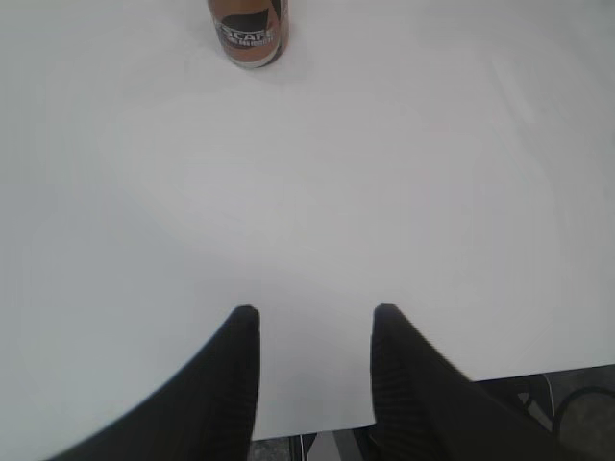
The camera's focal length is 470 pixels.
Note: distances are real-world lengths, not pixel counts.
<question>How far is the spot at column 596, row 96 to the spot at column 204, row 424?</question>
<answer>44.3 cm.</answer>
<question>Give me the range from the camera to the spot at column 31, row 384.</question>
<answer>36.4 cm.</answer>
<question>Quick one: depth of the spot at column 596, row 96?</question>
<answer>40.4 cm.</answer>
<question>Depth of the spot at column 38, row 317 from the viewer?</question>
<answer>37.0 cm.</answer>
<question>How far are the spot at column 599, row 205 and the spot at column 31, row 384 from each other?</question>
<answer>47.3 cm.</answer>
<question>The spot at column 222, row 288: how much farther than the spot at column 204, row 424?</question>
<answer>30.7 cm.</answer>
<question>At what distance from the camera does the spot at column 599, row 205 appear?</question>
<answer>39.4 cm.</answer>
